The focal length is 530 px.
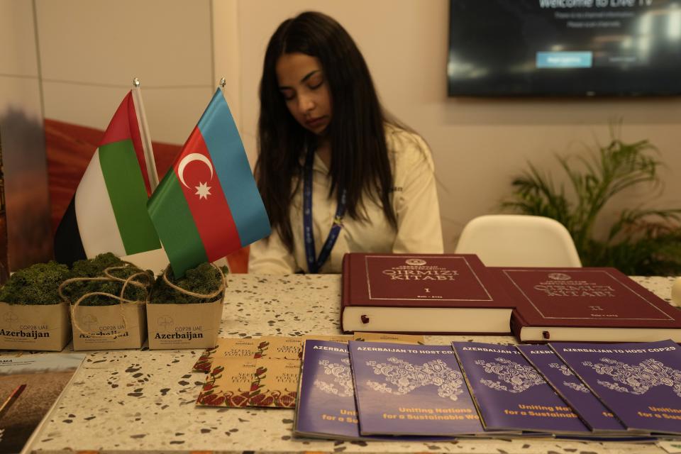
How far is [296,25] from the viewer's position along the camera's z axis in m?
1.67

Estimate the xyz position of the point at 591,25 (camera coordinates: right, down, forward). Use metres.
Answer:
(1.31, -1.05, 2.78)

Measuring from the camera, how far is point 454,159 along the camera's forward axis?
10.00ft

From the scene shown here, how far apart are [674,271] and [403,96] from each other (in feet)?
5.53

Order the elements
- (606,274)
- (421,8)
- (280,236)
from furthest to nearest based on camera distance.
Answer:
1. (421,8)
2. (280,236)
3. (606,274)

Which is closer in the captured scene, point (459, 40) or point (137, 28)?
point (137, 28)

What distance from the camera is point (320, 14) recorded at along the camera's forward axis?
5.57 feet

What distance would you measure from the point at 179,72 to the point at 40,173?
1.96ft

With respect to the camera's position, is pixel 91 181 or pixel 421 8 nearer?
pixel 91 181

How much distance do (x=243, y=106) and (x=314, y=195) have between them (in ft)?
4.70

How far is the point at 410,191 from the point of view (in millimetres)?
1783

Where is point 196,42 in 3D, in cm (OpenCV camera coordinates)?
(-53, -68, 196)

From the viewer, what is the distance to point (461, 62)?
284 centimetres

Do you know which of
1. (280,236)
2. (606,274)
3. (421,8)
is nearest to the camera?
(606,274)

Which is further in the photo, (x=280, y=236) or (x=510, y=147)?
(x=510, y=147)

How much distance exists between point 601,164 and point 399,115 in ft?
3.84

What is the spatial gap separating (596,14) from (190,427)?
292 cm

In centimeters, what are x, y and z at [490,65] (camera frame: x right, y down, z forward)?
(80, -86, 285)

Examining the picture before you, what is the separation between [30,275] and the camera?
33.5 inches

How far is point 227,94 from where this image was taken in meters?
2.63

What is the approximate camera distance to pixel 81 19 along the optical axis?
186 centimetres

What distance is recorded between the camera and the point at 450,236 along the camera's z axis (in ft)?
10.4

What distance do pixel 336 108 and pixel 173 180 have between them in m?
0.94
